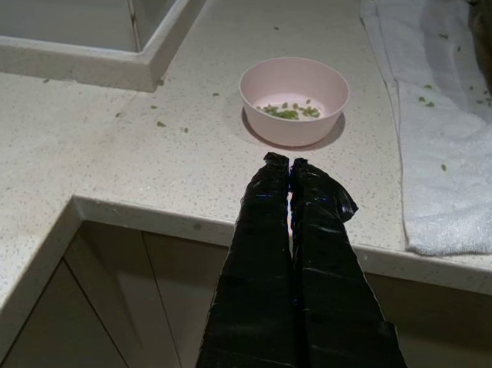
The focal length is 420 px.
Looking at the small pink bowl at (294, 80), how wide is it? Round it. 11 centimeters.
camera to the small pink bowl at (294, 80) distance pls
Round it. 50 centimeters.
